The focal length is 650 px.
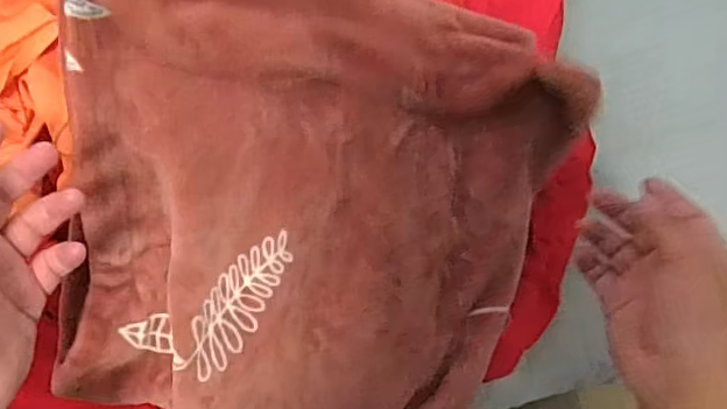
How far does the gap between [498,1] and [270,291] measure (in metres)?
0.353

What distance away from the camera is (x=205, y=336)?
488 mm

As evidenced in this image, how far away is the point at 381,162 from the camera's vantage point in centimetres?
53.5

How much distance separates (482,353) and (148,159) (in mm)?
340

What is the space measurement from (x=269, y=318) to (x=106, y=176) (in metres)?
0.165

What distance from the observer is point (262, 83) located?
492 millimetres

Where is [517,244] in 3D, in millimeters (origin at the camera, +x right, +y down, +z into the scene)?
(130, 35, 591)

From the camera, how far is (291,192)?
1.635 ft

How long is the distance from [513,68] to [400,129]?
99 mm

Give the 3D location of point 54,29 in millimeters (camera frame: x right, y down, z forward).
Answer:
(-218, -124, 438)

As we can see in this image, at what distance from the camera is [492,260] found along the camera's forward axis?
58.6 centimetres

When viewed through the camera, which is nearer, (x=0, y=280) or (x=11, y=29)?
(x=0, y=280)

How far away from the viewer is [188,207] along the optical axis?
45.8 cm

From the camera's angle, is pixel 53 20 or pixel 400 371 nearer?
pixel 53 20

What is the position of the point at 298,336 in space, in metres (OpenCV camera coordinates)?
(-0.053, 0.107, 0.525)

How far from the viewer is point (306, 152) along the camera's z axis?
20.10 inches

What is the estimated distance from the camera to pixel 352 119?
529mm

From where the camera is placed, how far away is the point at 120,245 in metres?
0.470

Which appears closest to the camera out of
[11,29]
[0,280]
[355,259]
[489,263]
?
[0,280]

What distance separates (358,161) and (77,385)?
27.8cm

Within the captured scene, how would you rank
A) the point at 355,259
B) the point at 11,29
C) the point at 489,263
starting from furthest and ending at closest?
the point at 489,263 → the point at 355,259 → the point at 11,29

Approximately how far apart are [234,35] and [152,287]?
200mm

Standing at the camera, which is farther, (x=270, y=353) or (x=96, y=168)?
(x=270, y=353)
